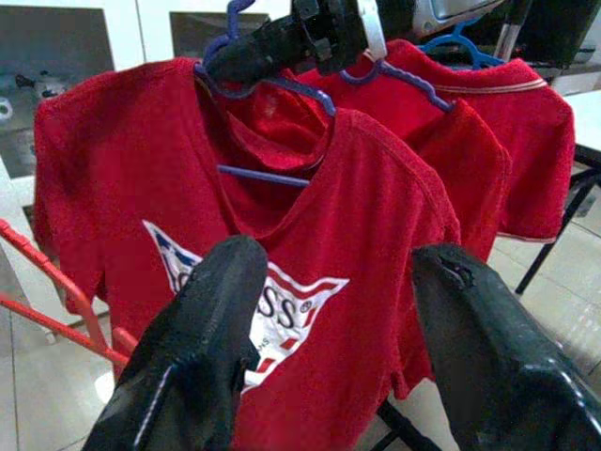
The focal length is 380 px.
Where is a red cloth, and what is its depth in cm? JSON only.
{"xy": [134, 201], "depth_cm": 34.6}
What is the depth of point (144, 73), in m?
0.278
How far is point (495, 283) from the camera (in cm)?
7.5
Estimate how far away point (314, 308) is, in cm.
37.1
